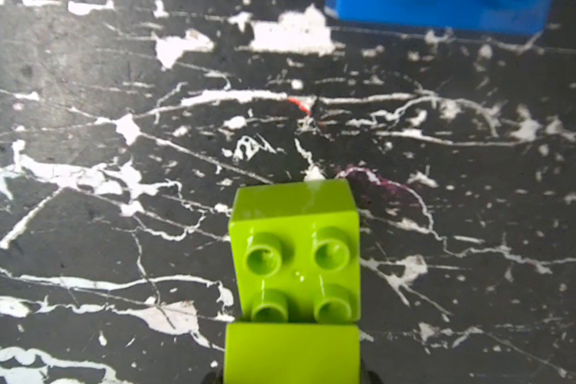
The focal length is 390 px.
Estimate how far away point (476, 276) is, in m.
0.12
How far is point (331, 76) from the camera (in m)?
0.10
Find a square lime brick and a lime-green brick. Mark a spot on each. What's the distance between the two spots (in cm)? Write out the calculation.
Square lime brick: pixel (291, 365), depth ~ 8.4 cm
Lime-green brick: pixel (294, 223), depth ~ 8.8 cm
Offset across the image ~ 2.8 cm
Depth offset = 8.8 - 8.4 = 0.4 cm
Distance = sqrt(offset across the image**2 + depth offset**2) = sqrt(2.8**2 + 0.4**2) = 2.8 cm
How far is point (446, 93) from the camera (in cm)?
10.1
